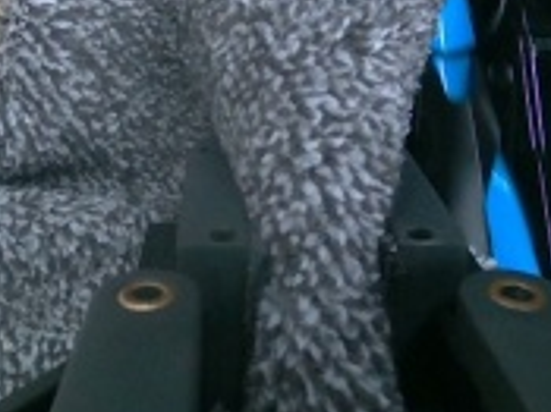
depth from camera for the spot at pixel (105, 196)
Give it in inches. Around 3.9 in.
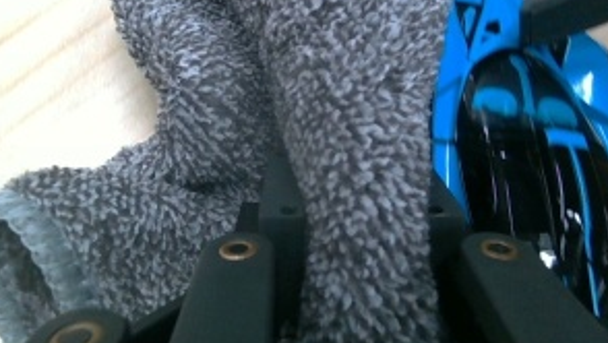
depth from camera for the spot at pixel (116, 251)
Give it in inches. Around 3.4 in.
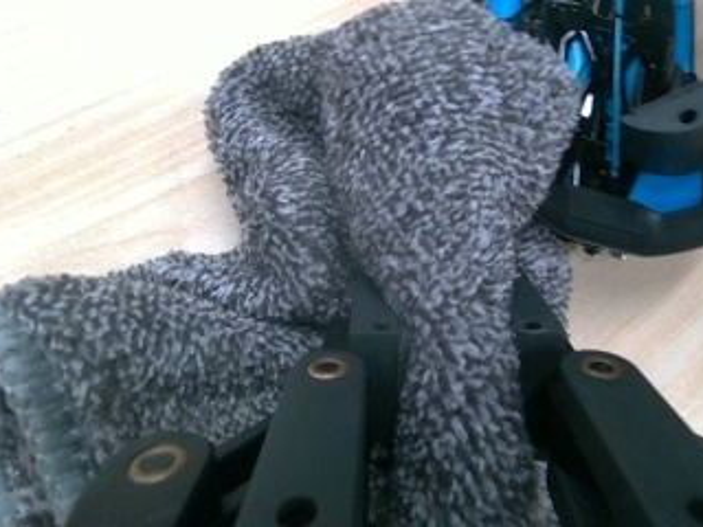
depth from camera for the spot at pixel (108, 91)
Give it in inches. Around 5.1 in.
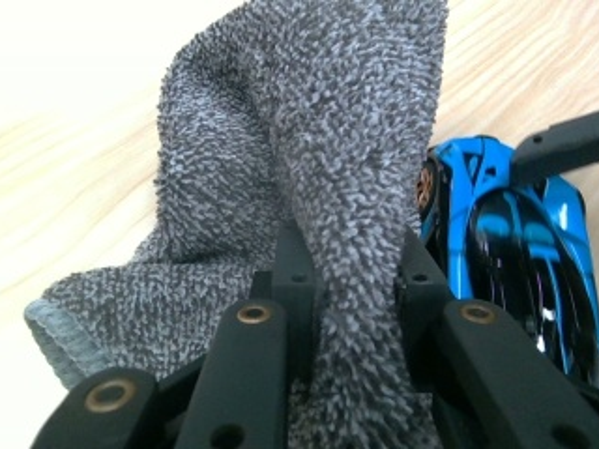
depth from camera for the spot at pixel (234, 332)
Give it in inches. Around 2.5 in.
